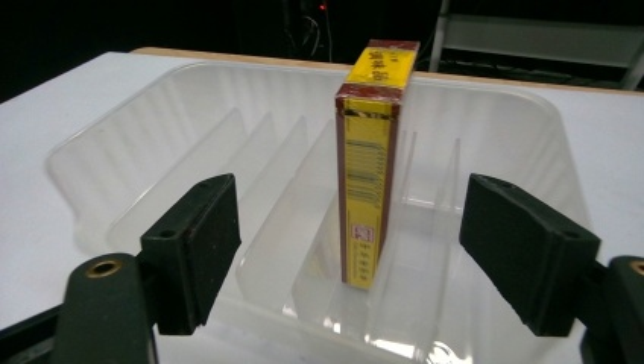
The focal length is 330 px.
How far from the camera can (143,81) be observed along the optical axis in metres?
0.442

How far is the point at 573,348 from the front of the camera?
165 mm

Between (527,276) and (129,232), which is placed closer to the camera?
(527,276)

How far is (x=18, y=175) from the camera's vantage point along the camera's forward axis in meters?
0.303

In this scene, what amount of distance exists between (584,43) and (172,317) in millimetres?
1844

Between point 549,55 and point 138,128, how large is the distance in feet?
5.801

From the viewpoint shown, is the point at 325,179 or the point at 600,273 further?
the point at 325,179

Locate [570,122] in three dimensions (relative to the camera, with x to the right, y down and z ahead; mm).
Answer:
(237, -57, 312)

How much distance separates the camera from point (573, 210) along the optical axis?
0.390 ft

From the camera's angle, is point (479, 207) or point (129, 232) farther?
point (129, 232)

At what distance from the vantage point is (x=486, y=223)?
0.288 feet

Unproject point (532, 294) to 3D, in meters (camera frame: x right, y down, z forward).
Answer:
(0.046, 0.025, 0.071)

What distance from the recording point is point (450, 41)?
155.6 cm

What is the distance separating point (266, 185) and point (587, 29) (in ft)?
5.709

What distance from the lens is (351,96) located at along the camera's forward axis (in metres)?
0.119

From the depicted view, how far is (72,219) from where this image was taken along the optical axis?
0.840 ft

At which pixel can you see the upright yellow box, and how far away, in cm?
[372,160], 13.2 cm

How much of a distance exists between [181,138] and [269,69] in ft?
0.268
